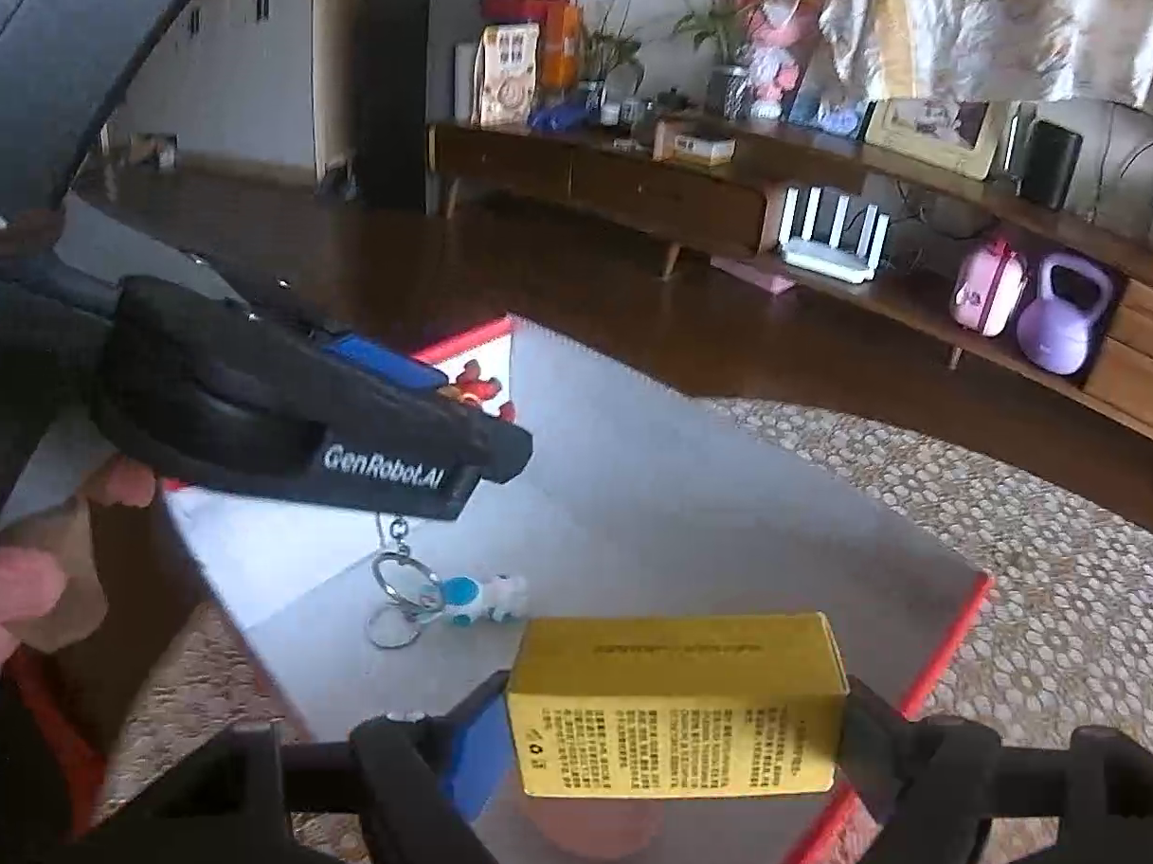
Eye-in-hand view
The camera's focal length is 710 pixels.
**In this photo, with respect to the yellow carton near [676, 710], does the patterned cloth near [1122, 634] appear left or right?
A: right
B: left**
A

**Is the yellow carton near [676, 710] narrow enough for gripper fingers that max out at 2 centimetres?
A: No
B: Yes**
A

**In comparison to the yellow carton near [676, 710], how is the patterned cloth near [1122, 634] placed relative to the camera: closer or farther?
A: closer
B: farther**
B

